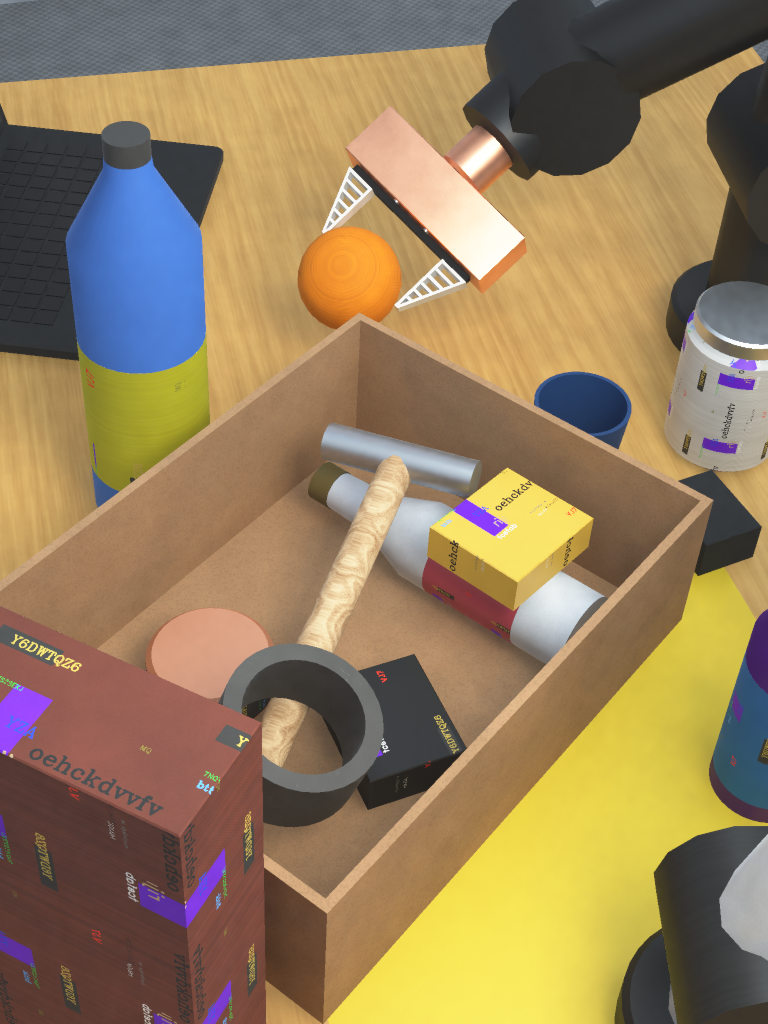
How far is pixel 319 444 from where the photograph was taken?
121.8 centimetres

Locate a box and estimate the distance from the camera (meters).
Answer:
(509, 538), 1.067 meters

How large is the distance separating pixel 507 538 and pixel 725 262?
1.241 feet

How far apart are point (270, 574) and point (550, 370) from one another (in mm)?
327

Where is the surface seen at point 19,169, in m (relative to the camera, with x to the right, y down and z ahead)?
(-0.336, -0.316, 1.483)

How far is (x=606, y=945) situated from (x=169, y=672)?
324 millimetres

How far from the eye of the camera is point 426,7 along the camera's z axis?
11.616ft

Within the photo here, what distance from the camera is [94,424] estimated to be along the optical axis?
3.690 feet

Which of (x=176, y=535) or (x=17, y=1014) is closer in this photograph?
(x=17, y=1014)

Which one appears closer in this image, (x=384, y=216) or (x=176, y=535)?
(x=176, y=535)

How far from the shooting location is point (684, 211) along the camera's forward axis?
1506 millimetres

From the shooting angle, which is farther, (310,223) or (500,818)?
(310,223)

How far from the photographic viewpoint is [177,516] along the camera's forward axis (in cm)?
110.2

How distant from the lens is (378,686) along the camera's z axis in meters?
1.047

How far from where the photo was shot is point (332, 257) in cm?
123.4

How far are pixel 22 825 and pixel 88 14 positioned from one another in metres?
3.029

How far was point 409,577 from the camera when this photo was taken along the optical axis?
1.128 m

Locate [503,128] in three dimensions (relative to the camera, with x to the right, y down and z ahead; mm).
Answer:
(92, -295, 1235)
